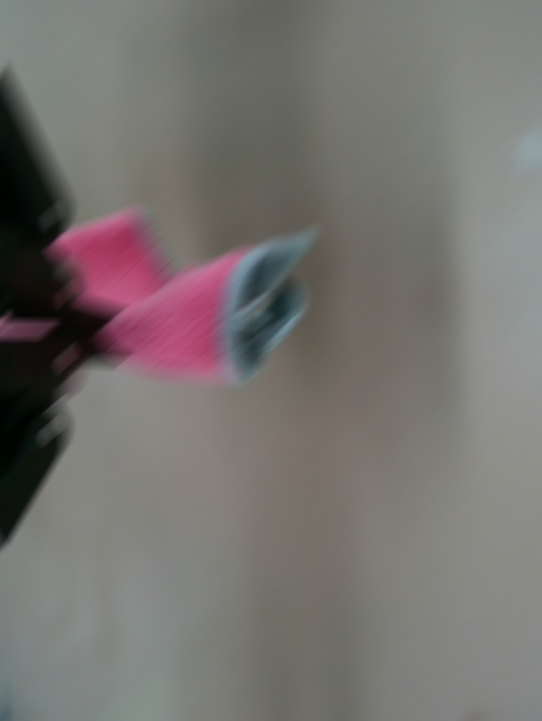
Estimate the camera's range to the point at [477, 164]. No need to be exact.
13 inches.
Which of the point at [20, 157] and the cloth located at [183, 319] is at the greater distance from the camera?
The cloth located at [183, 319].
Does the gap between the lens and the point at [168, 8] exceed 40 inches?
No.
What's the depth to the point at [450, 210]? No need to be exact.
14 inches.
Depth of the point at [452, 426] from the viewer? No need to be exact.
15 inches.
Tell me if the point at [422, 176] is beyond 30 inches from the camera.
No.
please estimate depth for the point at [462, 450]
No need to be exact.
15 inches.
